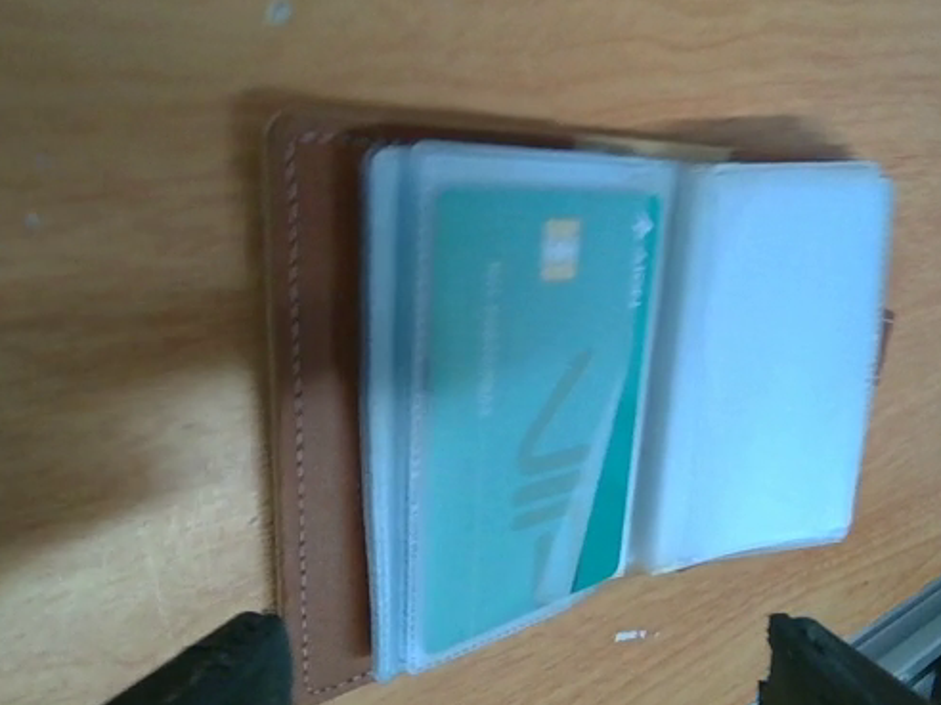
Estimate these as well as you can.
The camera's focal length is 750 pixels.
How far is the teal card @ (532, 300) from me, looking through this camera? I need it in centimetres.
13.4 centimetres
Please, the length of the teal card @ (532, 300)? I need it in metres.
0.086 metres
